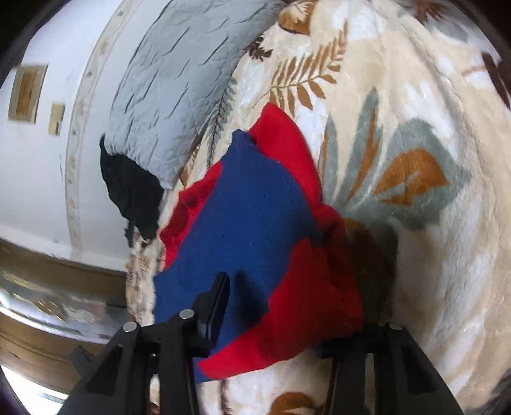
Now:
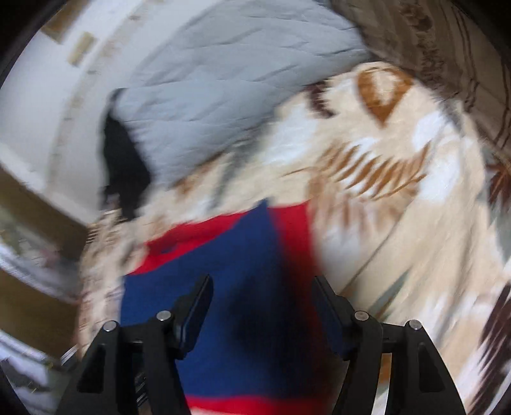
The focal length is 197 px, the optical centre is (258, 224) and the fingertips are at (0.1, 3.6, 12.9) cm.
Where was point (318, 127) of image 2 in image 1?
[265, 65]
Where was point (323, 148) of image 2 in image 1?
[272, 73]
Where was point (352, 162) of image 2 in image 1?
[296, 67]
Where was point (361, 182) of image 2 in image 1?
[307, 72]
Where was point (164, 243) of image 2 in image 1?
[176, 222]
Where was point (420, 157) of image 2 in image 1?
[344, 30]
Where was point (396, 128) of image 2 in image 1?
[318, 26]
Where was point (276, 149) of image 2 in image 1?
[242, 97]
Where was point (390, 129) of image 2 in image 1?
[314, 29]
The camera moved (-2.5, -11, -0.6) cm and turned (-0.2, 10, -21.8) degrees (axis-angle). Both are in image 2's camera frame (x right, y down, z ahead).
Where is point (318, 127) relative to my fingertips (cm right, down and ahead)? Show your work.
Match in image 1: (265, 65)
Lens distortion: too large to triangulate
Depth: about 27.1 cm
Right of the camera: about 9.4 cm
Down from the camera: about -15.1 cm
From the fingertips = (right, down, depth) - fingertips = (9.4, -15.1, 27.1) - (0.1, 3.6, 12.9) = (9.3, -18.7, 14.2) cm
Would closing now pinch that exact spot? no
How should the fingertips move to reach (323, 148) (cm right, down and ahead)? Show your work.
Match in image 1: (272, 73)
Lens distortion: too large to triangulate
Depth: about 25.3 cm
Right of the camera: about 9.1 cm
Down from the camera: about -10.7 cm
From the fingertips = (right, down, depth) - fingertips = (9.1, -10.7, 25.3) - (0.1, 3.6, 12.9) = (9.0, -14.3, 12.4) cm
Would closing now pinch that exact spot? no
